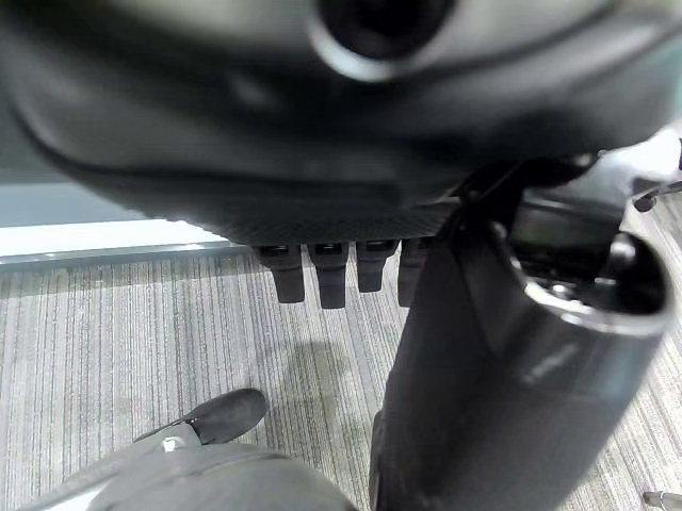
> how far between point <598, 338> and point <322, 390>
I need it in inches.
19.9 in
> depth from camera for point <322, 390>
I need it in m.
0.514 m
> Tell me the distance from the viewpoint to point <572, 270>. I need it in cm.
6.0 cm
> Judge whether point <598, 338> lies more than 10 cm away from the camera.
no
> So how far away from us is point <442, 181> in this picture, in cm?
6.1 cm
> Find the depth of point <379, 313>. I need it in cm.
58.5 cm
